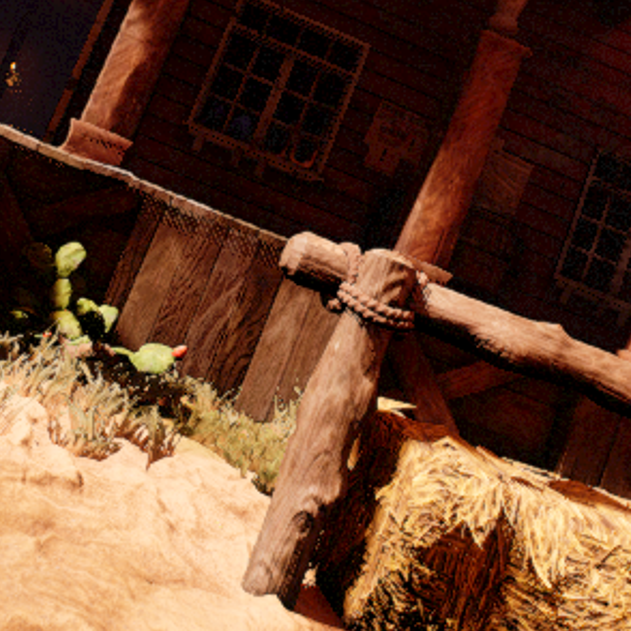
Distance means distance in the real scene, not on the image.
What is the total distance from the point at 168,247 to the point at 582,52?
560cm

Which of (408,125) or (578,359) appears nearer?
(578,359)

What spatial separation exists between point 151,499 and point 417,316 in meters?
0.96

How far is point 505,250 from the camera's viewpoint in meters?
5.79

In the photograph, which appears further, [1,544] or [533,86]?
[533,86]

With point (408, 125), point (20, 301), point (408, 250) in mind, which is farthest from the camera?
point (408, 125)

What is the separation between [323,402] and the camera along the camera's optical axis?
186cm

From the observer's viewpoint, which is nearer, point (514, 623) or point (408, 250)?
point (514, 623)

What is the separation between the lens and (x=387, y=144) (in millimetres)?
6808

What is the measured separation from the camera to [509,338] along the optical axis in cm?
200

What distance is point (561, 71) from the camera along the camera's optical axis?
7149 millimetres

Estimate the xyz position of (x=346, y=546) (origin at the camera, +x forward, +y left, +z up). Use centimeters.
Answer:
(194, -7, -57)

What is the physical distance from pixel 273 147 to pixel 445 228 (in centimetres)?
1369

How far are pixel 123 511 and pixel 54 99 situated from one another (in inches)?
689

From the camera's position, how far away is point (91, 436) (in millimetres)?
2314

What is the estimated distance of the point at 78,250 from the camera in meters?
3.37

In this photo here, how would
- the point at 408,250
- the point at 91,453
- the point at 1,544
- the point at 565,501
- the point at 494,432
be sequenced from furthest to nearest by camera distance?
1. the point at 494,432
2. the point at 408,250
3. the point at 91,453
4. the point at 565,501
5. the point at 1,544

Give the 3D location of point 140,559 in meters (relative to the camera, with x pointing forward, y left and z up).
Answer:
(1.78, 0.44, -0.57)

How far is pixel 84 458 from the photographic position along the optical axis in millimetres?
2281

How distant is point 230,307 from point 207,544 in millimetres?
1824

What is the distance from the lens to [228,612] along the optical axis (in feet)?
5.57

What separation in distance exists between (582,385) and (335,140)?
5052 millimetres

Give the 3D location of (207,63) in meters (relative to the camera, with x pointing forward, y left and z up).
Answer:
(6.35, 1.07, 2.49)
